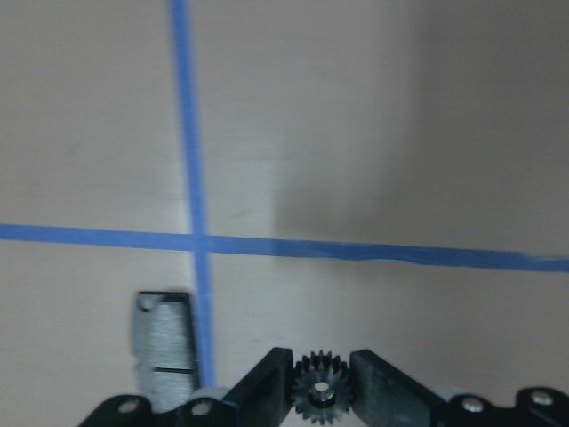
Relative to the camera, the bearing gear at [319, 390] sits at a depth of 14.2 centimeters.
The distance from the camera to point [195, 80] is 21.7 centimeters.
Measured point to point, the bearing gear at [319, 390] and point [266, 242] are 10.2 centimeters apart.
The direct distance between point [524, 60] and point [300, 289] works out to 16.1 centimeters.
